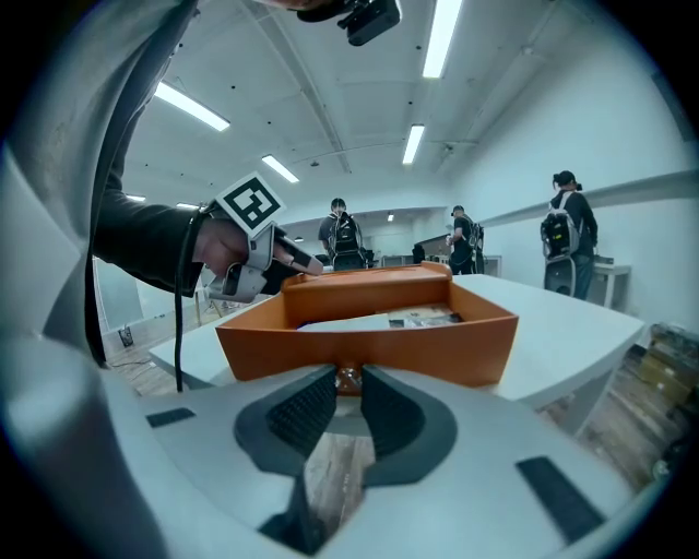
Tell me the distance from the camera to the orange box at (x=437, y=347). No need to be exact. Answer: roughly 10 centimetres
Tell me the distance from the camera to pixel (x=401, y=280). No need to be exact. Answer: roughly 20 centimetres
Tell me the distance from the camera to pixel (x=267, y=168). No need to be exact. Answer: roughly 343 centimetres
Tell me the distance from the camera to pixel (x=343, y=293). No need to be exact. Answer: roughly 22 centimetres
